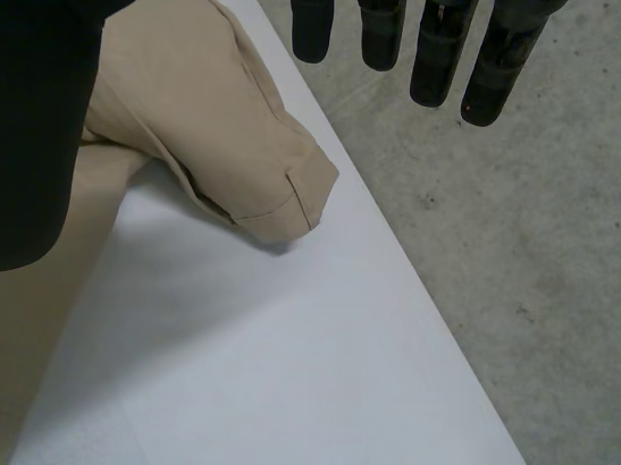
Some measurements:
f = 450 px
(1) Is distance camera to the surface at <531, 462> smaller than 200 cm?
[1] No
[2] Yes
Solution: 2
(2) does the camera sit more than 26 cm from the surface at <577, 234>
[1] No
[2] Yes
Solution: 2
(3) How far is the surface at <593, 278> from the surface at <361, 243>?
[1] 21 cm
[2] 31 cm
Solution: 2
(4) Compute the depth of the surface at <418, 213> in camera coordinates.
[1] 20 cm
[2] 37 cm
[3] 68 cm
Solution: 3
(5) Is the surface at <361, 243> less than 38 cm away from where the picture was taken?
[1] Yes
[2] No
Solution: 2
(6) depth of the surface at <597, 209>
[1] 118 cm
[2] 58 cm
Solution: 2
(7) Would the surface at <445, 364> be more than 40 cm from the camera in this shot?
[1] Yes
[2] No
Solution: 1
(8) For this image, determine the depth of the surface at <593, 278>.
[1] 265 cm
[2] 59 cm
[3] 28 cm
[4] 125 cm
Solution: 2
